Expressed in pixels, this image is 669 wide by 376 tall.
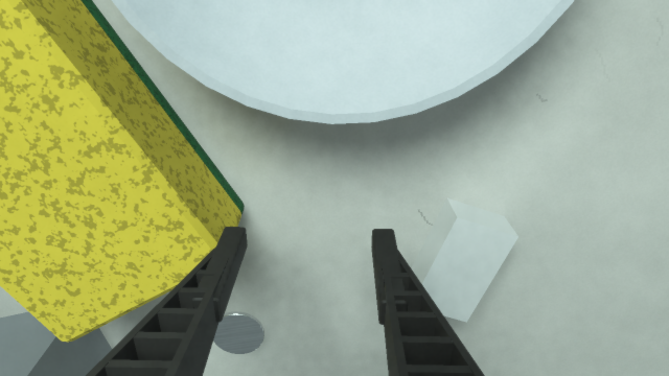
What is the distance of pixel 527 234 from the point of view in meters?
0.193

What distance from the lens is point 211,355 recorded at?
0.220 metres

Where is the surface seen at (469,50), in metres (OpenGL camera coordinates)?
(0.040, 0.040, -0.135)

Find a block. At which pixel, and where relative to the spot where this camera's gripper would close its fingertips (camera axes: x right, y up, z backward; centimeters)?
(462, 257), offset (5.8, -1.1, -2.9)

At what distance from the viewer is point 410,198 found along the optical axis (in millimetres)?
185

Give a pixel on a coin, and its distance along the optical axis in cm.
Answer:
(238, 333), 21.2 cm

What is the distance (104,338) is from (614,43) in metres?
0.242

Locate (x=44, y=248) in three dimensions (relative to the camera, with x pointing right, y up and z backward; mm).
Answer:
(-93, -19, -147)

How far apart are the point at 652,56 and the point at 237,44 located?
0.143 metres

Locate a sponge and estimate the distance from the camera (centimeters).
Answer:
[94, 173], 13.7 centimeters

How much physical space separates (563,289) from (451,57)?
0.128 meters

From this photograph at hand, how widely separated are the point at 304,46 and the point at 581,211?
131mm

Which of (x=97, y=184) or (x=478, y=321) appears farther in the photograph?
(x=478, y=321)

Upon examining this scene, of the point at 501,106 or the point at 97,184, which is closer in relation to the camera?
the point at 97,184

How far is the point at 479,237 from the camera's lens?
17.5 centimetres

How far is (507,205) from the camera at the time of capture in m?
0.187

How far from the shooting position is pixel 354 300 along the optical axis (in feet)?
0.679

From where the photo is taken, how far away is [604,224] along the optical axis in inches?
7.55

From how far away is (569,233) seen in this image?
19.4cm
